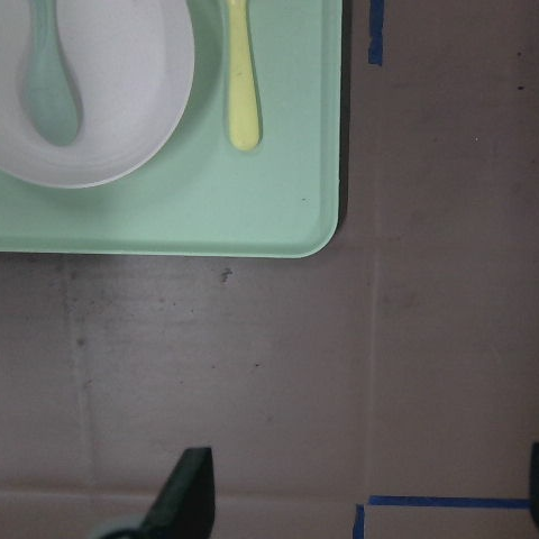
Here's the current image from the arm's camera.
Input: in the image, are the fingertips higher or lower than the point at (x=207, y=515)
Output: higher
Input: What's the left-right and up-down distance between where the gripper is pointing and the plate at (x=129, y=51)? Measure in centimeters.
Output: 16.0 to the left, 19.4 up
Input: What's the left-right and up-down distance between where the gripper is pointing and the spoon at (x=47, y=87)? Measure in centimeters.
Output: 22.3 to the left, 17.0 up
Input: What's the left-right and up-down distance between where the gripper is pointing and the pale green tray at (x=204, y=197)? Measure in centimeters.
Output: 11.1 to the left, 8.9 up
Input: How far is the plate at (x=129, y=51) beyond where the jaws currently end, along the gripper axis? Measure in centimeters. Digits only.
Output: 23.8
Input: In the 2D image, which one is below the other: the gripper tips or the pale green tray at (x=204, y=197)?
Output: the gripper tips
